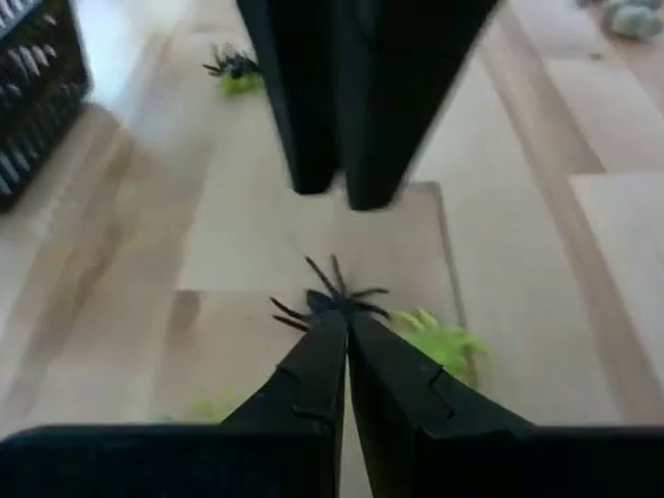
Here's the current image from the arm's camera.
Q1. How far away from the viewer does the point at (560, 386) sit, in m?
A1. Maybe 0.114 meters.

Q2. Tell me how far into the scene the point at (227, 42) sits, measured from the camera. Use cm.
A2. Roughly 23.7 centimeters from the viewpoint.

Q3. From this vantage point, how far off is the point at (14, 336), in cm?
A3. 13.2 centimeters or so.

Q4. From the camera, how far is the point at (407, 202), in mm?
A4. Roughly 157 millimeters from the viewpoint.

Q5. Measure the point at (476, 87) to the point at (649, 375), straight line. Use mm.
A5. Around 130 millimeters, point to point.

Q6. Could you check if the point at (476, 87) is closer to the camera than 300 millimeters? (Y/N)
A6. Y.

